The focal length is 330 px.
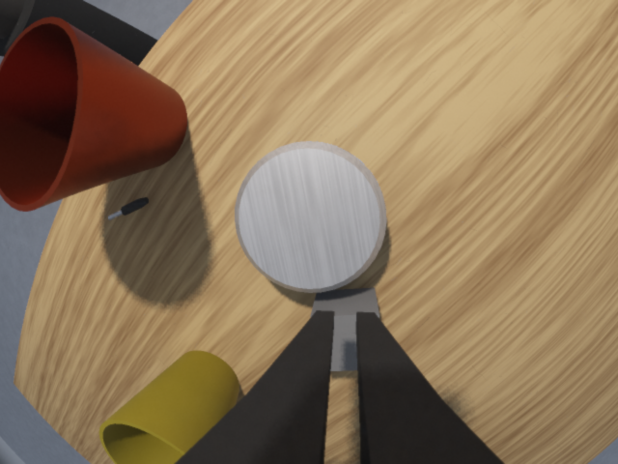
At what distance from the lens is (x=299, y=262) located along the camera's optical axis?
179 millimetres

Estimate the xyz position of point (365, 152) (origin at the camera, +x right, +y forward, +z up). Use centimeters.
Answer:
(3.4, 19.5, 4.9)

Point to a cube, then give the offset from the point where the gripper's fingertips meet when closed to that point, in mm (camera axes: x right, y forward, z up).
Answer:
[346,321], offset (6, 53, -16)

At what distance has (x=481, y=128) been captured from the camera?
18.2cm

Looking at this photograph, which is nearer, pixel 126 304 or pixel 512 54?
pixel 512 54

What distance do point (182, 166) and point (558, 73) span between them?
0.902 ft

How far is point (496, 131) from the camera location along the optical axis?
18.0 cm

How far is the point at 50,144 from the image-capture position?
14.9 centimetres

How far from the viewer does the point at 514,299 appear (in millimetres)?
202

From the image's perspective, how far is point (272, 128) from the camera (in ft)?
0.655

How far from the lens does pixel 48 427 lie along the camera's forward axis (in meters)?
1.627

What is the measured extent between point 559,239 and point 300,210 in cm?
18.8

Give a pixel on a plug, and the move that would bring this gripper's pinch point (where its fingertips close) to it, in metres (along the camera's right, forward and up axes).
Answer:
[129,208], offset (-0.147, 0.091, 0.052)

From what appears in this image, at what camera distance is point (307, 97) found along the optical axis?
0.193 metres

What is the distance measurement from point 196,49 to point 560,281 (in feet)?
1.040

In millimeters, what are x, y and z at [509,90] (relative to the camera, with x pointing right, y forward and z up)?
(131, 173, 95)

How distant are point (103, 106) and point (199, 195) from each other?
109 millimetres

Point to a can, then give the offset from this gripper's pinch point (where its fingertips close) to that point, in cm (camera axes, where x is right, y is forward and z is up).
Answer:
(310,217), offset (-1.3, 4.7, 4.2)

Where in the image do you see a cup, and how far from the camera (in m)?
[171,411], 0.163 m

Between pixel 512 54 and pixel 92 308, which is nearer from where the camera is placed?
pixel 512 54

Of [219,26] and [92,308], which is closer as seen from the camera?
[219,26]
